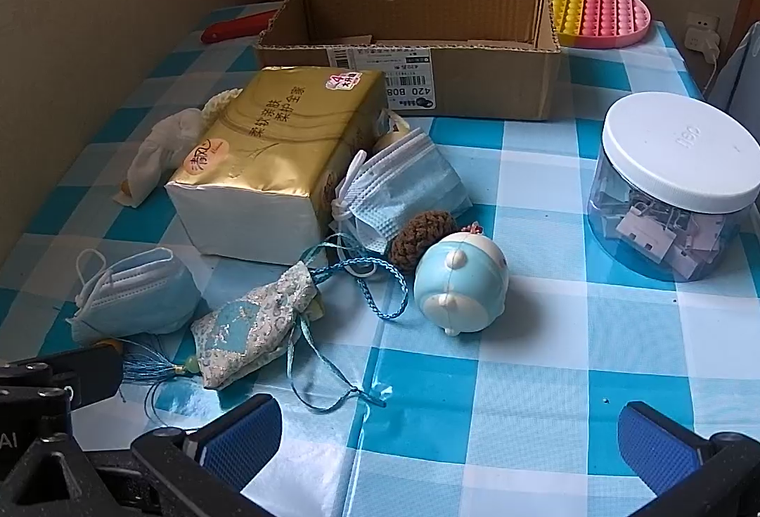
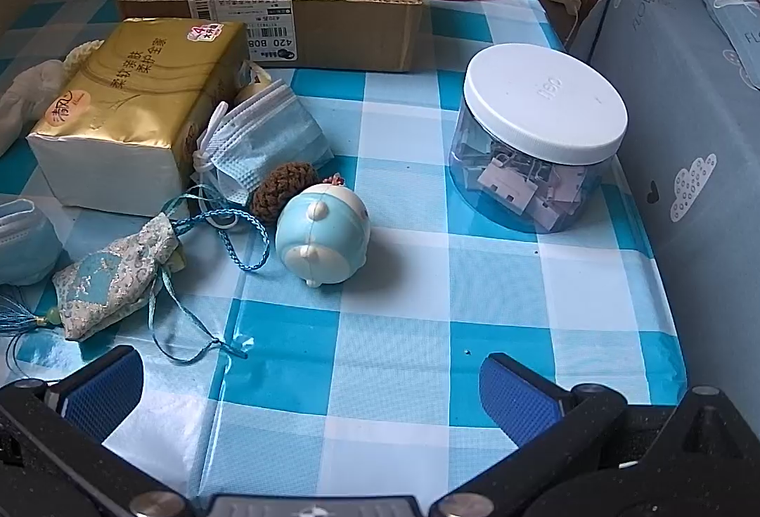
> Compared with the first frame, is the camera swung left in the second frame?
no
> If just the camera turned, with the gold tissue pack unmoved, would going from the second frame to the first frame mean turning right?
no
